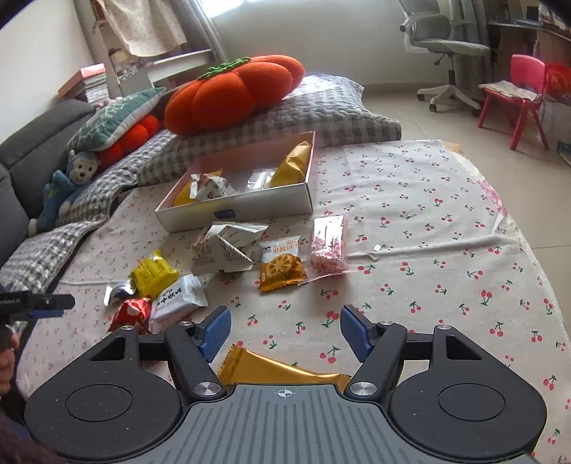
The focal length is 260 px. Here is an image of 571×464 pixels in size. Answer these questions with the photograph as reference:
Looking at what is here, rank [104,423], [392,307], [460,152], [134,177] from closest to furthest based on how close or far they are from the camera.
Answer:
[104,423] → [392,307] → [460,152] → [134,177]

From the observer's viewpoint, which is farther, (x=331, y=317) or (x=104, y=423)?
(x=331, y=317)

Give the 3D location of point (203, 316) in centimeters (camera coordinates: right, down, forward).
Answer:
(-8.4, 7.2, 25.9)

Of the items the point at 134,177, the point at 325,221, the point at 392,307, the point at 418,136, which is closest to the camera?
the point at 392,307

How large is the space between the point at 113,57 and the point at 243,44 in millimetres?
1115

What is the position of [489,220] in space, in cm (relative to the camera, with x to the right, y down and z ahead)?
(24.4, -3.1, 25.1)

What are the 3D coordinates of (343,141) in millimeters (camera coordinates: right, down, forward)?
(112, -204, 481)

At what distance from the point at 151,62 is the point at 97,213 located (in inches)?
63.55

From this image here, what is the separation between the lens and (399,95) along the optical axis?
1745 mm

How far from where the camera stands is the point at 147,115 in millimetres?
801

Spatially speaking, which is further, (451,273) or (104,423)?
(451,273)

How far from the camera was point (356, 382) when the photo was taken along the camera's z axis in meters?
0.06

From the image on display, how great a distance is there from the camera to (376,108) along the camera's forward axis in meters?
1.60

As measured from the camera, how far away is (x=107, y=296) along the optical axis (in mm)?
318

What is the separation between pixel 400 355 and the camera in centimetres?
7.3

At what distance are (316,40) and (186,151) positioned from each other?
1896mm

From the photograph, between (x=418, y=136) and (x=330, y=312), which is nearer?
(x=330, y=312)

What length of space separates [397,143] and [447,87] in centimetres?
151.6

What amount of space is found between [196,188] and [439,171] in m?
0.36

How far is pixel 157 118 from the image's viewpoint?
2.793 ft

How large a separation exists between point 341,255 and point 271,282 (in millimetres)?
75

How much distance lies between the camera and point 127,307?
25.1 cm

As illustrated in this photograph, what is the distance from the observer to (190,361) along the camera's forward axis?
0.07m
